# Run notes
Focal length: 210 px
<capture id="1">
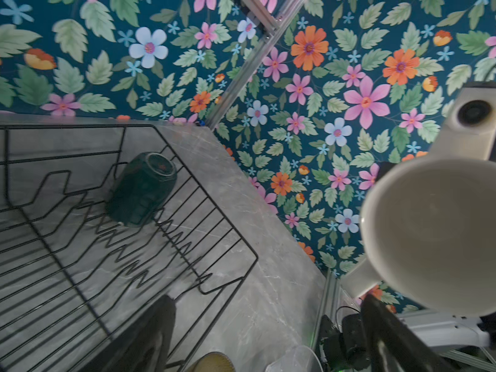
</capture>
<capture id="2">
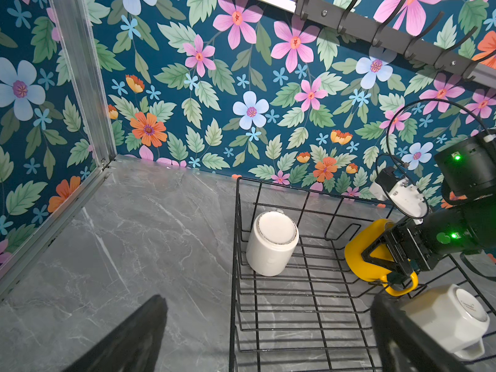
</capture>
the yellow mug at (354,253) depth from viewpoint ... 15.3 in
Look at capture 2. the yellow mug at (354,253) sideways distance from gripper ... 6.1 in to the right
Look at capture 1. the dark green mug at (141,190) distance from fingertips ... 12.2 in
